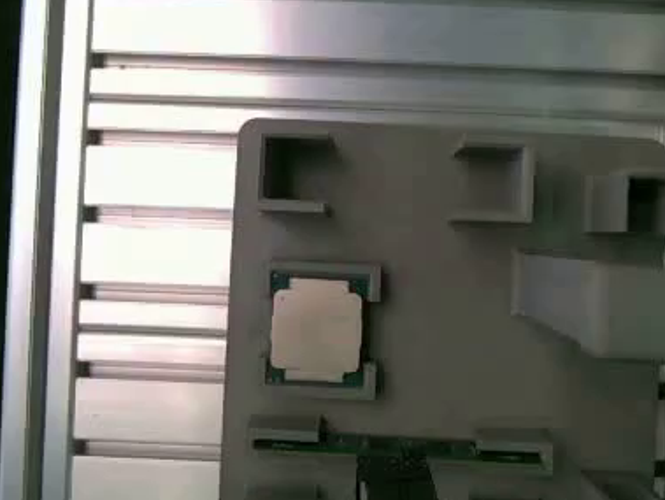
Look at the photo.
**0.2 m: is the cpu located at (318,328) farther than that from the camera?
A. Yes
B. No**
A

